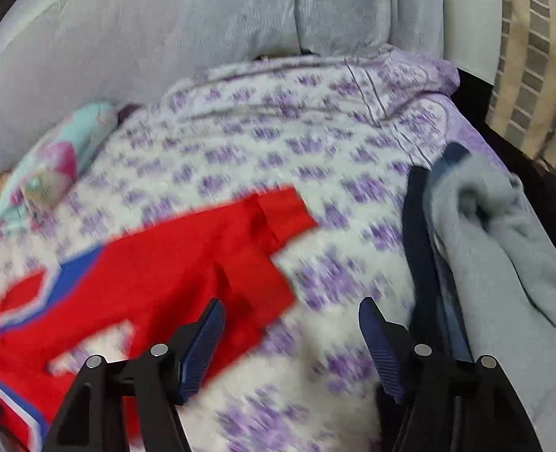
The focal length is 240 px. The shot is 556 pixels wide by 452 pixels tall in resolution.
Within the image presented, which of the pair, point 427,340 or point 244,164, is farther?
point 244,164

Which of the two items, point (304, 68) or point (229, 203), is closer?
point (229, 203)

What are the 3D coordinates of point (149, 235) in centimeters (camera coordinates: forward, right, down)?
(29.8, -17.4, 1.1)

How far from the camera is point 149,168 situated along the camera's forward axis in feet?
1.486

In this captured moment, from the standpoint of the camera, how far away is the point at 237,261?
26.4 centimetres

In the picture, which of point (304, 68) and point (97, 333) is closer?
point (97, 333)

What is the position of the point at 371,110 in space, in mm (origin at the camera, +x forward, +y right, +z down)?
(481, 206, -266)

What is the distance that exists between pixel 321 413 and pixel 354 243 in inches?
7.39

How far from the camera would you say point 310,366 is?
0.615 feet

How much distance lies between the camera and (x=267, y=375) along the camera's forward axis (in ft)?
0.614

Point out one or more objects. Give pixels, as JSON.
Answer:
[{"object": "grey cover", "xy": [213, 29]}, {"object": "grey garment", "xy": [509, 267]}]

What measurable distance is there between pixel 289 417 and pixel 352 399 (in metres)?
0.055

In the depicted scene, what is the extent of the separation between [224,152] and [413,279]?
37.8cm

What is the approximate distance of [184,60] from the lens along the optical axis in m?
0.523

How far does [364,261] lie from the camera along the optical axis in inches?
9.98

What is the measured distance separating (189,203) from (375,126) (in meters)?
0.407

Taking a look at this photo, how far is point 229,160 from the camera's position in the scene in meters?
0.418

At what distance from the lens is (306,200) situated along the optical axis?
33.0 cm
